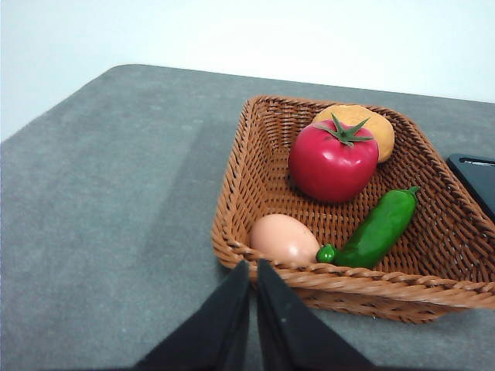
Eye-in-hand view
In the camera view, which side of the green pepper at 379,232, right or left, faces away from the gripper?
right
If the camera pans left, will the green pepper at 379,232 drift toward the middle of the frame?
no
